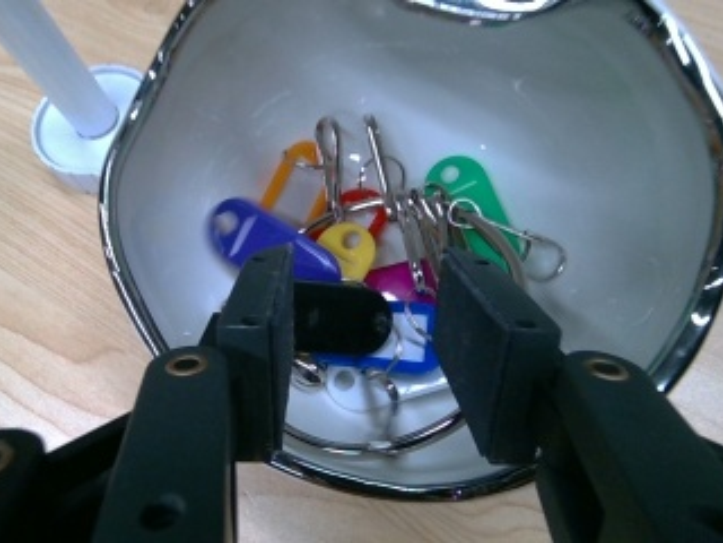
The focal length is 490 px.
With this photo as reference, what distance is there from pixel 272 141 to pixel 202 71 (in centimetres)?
4.2

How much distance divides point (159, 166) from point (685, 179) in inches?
4.63

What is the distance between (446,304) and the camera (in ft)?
0.33

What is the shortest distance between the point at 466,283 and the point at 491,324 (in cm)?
1.3

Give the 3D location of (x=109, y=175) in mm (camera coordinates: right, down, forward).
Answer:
(-58, -22, 108)

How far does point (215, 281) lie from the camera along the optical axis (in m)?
0.14

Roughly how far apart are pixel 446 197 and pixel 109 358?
140mm

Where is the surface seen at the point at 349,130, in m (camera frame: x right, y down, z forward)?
(-0.005, -0.048, 0.168)

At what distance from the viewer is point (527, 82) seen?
137mm

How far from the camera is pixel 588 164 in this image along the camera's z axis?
0.14m

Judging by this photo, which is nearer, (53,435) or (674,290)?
(674,290)

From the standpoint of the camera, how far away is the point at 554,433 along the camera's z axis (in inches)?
2.84

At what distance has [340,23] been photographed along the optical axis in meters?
0.14

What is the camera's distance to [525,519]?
0.16 meters

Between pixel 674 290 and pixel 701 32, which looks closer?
pixel 674 290

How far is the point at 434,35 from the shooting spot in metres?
0.14

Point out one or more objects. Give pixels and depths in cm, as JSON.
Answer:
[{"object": "black tag", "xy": [337, 317], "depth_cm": 14.4}, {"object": "bowl", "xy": [706, 148], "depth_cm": 9.3}]

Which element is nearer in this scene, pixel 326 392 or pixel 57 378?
pixel 326 392
